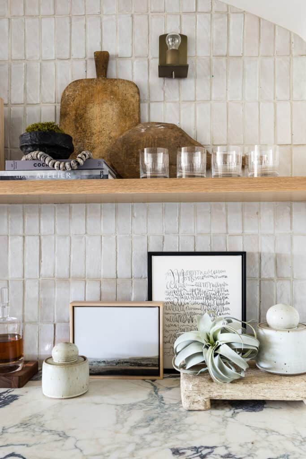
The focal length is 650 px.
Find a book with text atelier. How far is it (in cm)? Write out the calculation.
Position in the image: (45, 167)
Endpoints: (5, 166), (114, 170)
Apparent size = √((114 - 5)² + (170 - 166)²) = 109 px
True size ≈ 28.7 cm
Depth = focal length × true size / apparent size = 650 × 28.7 / 109 = 171.1 cm
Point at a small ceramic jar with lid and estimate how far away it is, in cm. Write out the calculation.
Position in the image: (65, 373)
Endpoints: (61, 398), (70, 343)
Apparent size = √((70 - 61)² + (398 - 343)²) = 56 px
True size ≈ 14.5 cm
Depth = focal length × true size / apparent size = 650 × 14.5 / 56 = 168.3 cm
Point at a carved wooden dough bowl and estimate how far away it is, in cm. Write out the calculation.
Position in the image: (143, 140)
Endpoints: (95, 156), (191, 137)
Apparent size = √((191 - 95)² + (156 - 137)²) = 98 px
True size ≈ 28.4 cm
Depth = focal length × true size / apparent size = 650 × 28.4 / 98 = 188.4 cm
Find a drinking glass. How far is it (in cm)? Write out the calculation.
Position in the image: (263, 161)
Endpoints: (246, 171), (278, 152)
Apparent size = √((278 - 246)² + (171 - 152)²) = 37 px
True size ≈ 9.8 cm
Depth = focal length × true size / apparent size = 650 × 9.8 / 37 = 172.2 cm
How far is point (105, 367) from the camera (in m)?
1.854
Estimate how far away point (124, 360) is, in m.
1.857
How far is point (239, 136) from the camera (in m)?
1.924
